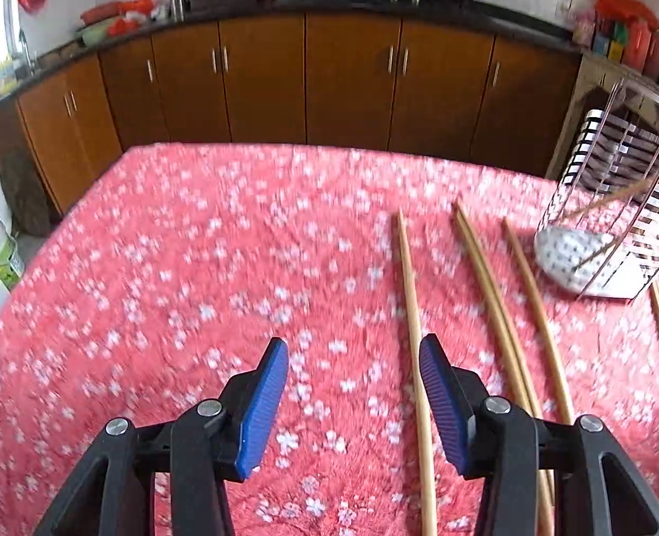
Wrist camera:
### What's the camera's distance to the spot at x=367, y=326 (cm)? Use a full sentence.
Measured from the camera, the spot at x=367, y=326 is 20.7 centimeters away.

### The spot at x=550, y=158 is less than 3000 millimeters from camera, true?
yes

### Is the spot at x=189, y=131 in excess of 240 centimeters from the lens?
no

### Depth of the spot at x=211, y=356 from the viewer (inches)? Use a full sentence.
The spot at x=211, y=356 is at a depth of 7.5 inches.

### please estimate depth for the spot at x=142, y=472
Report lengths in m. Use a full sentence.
The spot at x=142, y=472 sits 0.060 meters from the camera.

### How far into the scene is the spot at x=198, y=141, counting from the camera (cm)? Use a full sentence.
The distance from the camera to the spot at x=198, y=141 is 151.4 centimeters.

